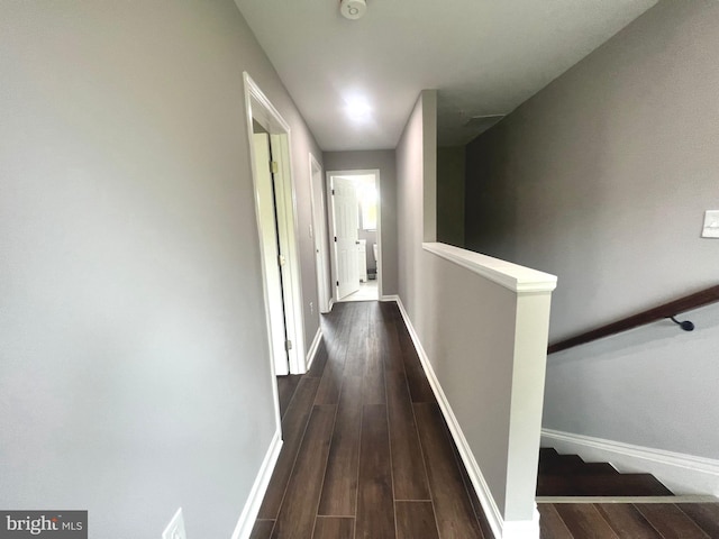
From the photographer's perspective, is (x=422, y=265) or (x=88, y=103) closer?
(x=88, y=103)

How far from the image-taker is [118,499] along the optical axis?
60 cm

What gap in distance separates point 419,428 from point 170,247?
169cm

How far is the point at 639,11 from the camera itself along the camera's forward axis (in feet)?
4.80

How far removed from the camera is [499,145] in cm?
312

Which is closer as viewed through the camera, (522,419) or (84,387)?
(84,387)

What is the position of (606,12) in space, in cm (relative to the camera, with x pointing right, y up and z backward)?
(135, 140, -146)

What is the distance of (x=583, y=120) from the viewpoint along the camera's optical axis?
1.90m

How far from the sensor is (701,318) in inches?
54.6

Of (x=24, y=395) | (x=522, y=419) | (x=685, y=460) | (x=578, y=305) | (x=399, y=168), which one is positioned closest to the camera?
(x=24, y=395)

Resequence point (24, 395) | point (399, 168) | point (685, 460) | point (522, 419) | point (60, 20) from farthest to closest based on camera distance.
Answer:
point (399, 168), point (685, 460), point (522, 419), point (60, 20), point (24, 395)

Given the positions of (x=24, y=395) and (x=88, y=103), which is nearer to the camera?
(x=24, y=395)

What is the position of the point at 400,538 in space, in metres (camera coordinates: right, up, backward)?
(0.17, -1.11, -1.10)

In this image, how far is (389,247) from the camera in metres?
4.29

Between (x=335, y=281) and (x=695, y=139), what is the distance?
382 centimetres

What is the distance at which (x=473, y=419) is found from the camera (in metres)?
1.36

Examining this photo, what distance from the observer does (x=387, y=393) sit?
2057 mm

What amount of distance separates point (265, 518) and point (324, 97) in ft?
9.25

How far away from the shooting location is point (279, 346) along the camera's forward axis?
238 cm

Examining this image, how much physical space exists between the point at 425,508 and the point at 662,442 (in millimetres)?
1520

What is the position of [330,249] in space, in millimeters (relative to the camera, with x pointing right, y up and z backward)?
(-459, 315, -4281)

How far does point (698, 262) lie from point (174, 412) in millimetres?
2399

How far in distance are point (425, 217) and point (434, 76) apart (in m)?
1.06
